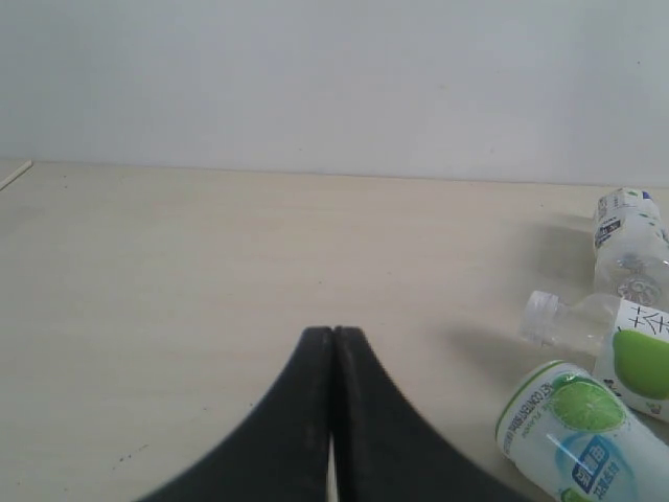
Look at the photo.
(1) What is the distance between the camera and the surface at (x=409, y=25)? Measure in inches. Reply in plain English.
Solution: Estimated at 23.3 inches.
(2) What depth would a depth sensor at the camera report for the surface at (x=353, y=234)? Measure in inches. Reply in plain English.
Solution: Roughly 22.2 inches from the viewpoint.
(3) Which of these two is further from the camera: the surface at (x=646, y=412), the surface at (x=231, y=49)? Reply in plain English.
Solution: Looks like the surface at (x=231, y=49).
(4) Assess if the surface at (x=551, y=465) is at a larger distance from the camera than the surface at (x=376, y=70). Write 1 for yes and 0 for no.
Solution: 0
